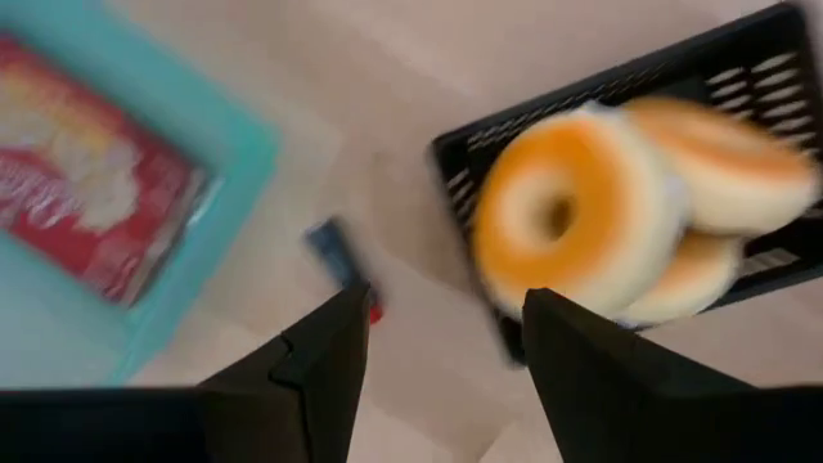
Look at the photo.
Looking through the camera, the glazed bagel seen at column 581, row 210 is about 15.8 centimetres away.
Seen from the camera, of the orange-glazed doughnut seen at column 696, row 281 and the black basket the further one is the black basket.
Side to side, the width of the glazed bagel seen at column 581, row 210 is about 8.2 centimetres.
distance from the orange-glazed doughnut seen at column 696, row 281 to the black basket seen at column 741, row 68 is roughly 11.7 centimetres
